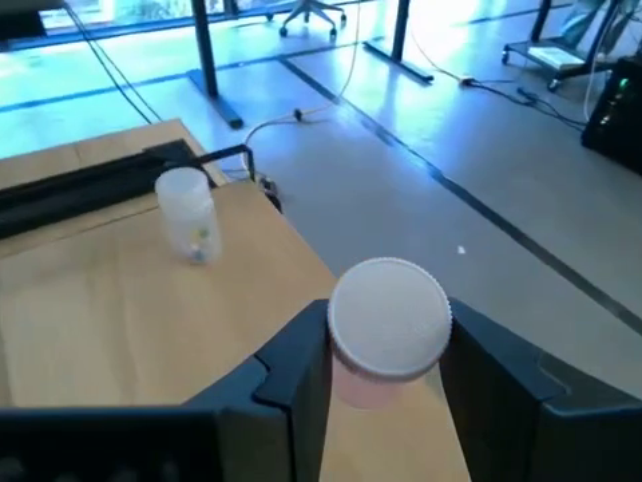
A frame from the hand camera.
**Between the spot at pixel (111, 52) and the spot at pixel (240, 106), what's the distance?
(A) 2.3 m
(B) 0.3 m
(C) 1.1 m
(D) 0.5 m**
(C)

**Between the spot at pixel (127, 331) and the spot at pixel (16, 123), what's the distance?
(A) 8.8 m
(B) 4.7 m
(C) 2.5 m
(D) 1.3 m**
(C)

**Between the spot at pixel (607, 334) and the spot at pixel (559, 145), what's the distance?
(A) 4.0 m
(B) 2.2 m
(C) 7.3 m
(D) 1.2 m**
(D)

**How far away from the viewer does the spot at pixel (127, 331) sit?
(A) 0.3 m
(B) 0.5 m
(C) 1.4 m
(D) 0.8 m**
(A)

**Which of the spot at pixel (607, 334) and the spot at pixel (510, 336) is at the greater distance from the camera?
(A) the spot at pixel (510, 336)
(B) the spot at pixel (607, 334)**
(B)

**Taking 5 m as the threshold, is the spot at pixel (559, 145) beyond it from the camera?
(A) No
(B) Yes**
(A)

